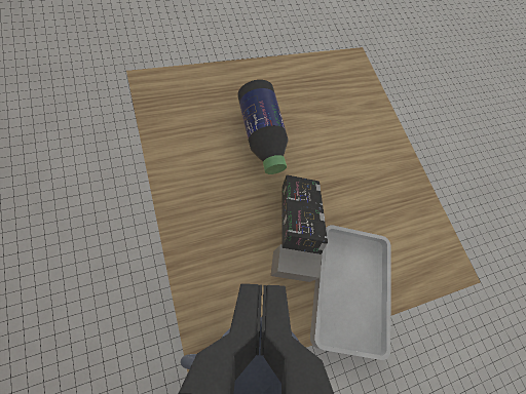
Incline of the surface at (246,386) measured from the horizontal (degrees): 0
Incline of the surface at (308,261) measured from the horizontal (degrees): 0
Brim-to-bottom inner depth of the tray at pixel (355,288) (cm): 1.3
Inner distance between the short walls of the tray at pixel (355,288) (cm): 14.1
